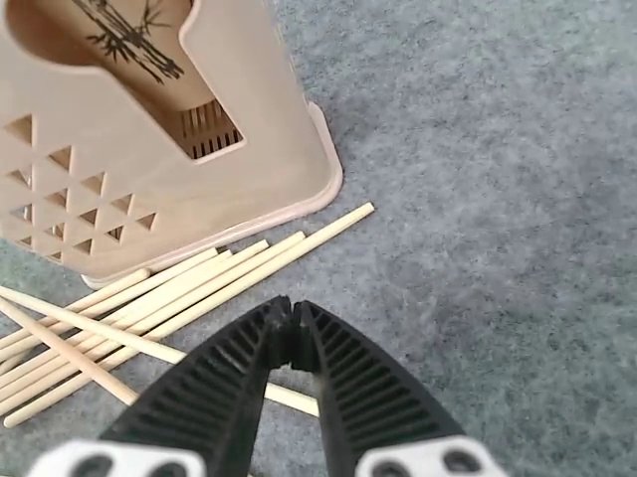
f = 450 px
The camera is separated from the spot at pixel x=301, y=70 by 0.261 metres.
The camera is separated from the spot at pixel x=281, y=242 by 0.204 metres.
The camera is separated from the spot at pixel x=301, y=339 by 0.121 metres.
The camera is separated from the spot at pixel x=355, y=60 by 0.250 metres.
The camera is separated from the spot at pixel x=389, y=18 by 0.257 metres.
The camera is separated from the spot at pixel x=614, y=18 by 0.213 metres.
